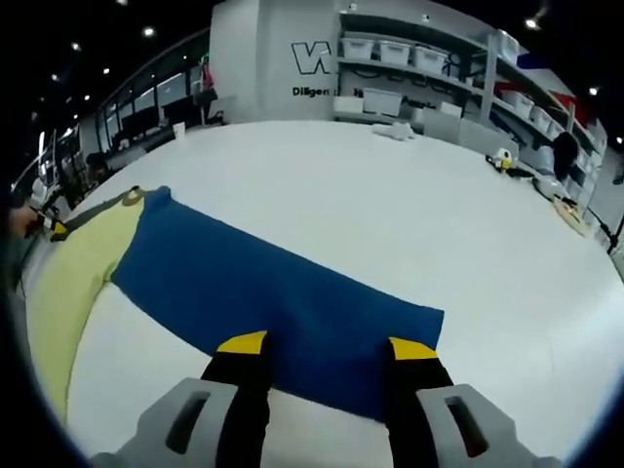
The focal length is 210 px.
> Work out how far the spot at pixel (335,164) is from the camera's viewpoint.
14.2 in.
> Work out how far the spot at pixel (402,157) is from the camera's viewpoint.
16.9 in.
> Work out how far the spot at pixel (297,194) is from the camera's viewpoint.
10.6 in.
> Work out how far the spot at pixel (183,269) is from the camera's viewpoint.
6.2 in.
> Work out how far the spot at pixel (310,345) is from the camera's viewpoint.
4.7 in.
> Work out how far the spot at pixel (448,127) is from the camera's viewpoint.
55.4 in.
